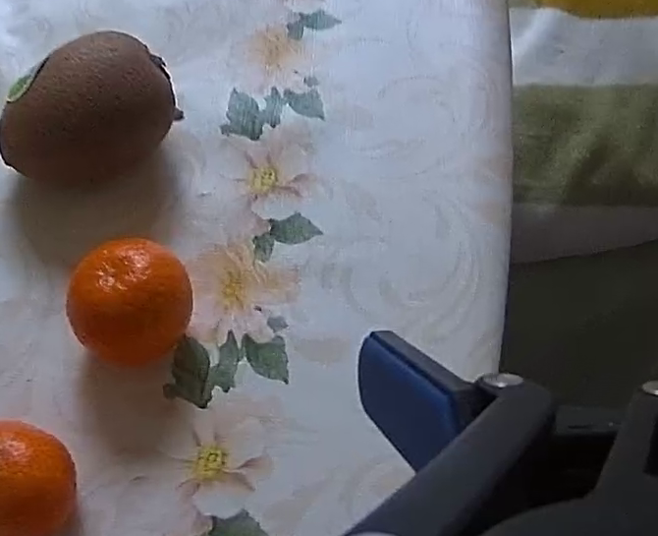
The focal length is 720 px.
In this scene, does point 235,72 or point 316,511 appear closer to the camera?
point 316,511

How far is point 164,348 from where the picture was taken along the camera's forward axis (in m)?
0.203

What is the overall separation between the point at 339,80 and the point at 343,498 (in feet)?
0.487

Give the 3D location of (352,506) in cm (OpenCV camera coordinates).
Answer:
(0.8, 6.3, 18.9)

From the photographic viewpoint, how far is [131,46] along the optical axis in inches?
8.95

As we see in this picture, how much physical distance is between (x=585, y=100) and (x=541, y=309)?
14.2 cm

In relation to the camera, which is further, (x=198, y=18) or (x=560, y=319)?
(x=560, y=319)

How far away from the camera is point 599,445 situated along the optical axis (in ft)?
0.299

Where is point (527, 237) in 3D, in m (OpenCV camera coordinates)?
(0.122, -0.016, 0.438)

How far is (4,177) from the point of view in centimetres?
24.4

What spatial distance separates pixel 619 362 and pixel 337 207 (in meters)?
0.377

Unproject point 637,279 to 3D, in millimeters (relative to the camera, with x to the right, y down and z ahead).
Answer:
(213, 14, 470)

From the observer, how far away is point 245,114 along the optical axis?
25.7 centimetres

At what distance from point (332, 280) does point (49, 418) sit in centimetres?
9.5

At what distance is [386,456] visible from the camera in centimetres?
19.4

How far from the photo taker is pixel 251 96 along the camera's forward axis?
26.2 cm

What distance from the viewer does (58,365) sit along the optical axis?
21.3cm

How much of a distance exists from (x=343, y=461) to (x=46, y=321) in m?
0.103

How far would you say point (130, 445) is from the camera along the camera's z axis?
0.667 feet

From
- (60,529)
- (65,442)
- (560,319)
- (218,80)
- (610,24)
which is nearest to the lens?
(60,529)

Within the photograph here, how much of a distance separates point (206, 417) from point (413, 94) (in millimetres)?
130

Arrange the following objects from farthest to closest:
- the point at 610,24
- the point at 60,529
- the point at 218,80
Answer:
the point at 610,24
the point at 218,80
the point at 60,529
